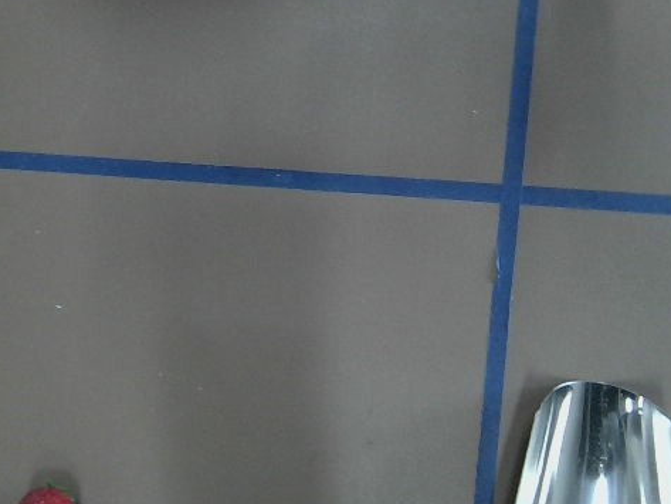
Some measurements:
- Euclidean the surface at (90, 90)–the surface at (590, 494): 33.8 cm
- the surface at (46, 230) z-depth: 35.9 cm
- the surface at (46, 230) / the surface at (30, 64) distance: 9.2 cm
